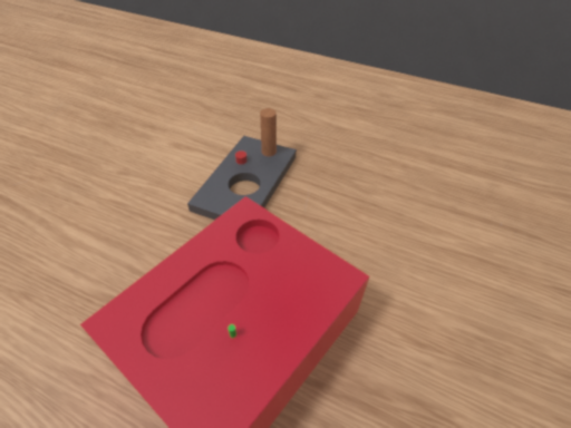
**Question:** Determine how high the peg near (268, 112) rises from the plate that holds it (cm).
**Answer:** 5.0 centimeters

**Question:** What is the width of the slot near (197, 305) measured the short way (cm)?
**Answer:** 3.8 centimeters

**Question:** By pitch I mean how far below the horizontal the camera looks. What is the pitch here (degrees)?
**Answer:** 48°

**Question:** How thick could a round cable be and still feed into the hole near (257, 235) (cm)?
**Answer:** 3.3 centimeters

